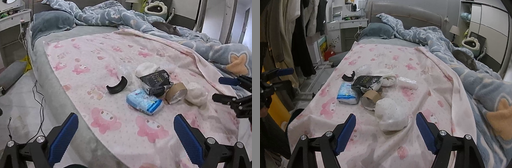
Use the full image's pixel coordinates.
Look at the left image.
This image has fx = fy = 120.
### The tissue pack seen at (144,100) length? Answer in a sentence.
The estimated length of the tissue pack seen at (144,100) is 8 centimeters.

